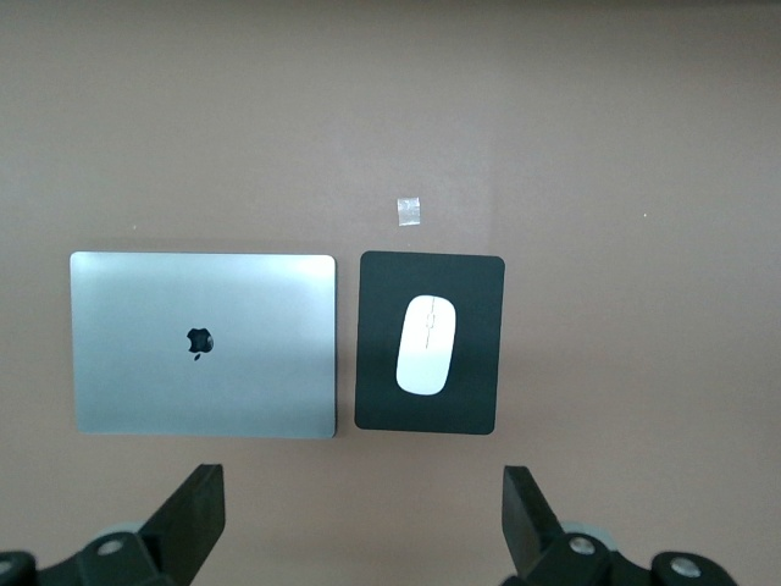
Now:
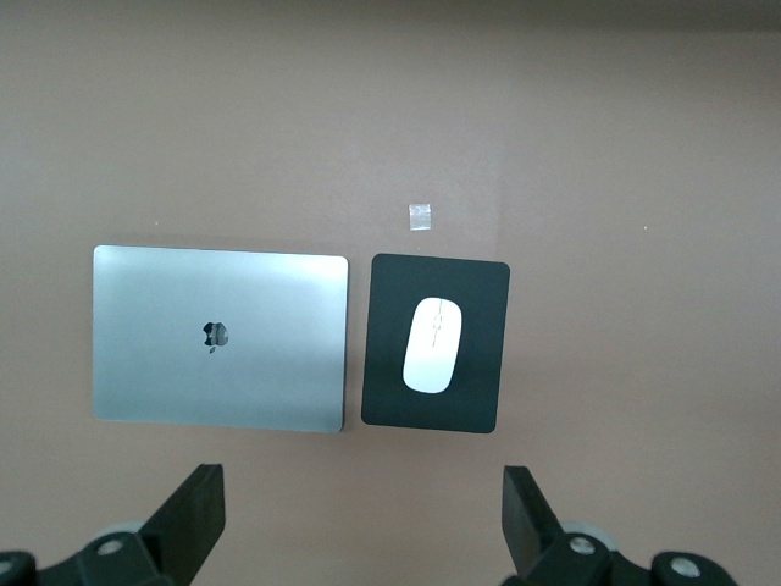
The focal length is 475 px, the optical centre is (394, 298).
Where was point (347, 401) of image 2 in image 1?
[339, 405]
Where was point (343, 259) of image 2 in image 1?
[330, 258]
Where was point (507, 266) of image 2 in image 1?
[501, 260]
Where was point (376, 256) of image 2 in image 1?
[364, 254]
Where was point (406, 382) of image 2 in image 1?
[400, 385]
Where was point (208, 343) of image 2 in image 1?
[192, 350]
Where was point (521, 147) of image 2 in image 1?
[512, 134]
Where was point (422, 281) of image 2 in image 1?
[413, 278]
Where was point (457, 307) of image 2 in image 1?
[450, 304]
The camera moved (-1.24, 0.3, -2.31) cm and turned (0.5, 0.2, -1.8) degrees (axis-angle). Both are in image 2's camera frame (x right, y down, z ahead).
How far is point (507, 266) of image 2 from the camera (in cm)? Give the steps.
Same point in image 1: (501, 260)
Lens distortion: small
Corrected for the turn = (501, 260) rotated by (-0.5, -0.2, 1.8) degrees = (500, 268)
Shift in x = 500 - 507 = -7 px, too small to triangulate
Depth by eye: about 55.7 cm
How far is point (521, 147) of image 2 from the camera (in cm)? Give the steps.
Same point in image 1: (512, 134)
Lens distortion: small
Corrected for the turn = (512, 134) rotated by (-0.5, -0.2, 1.8) degrees = (515, 143)
Shift in x = 515 - 521 = -6 px, too small to triangulate
Depth by eye: about 54.8 cm
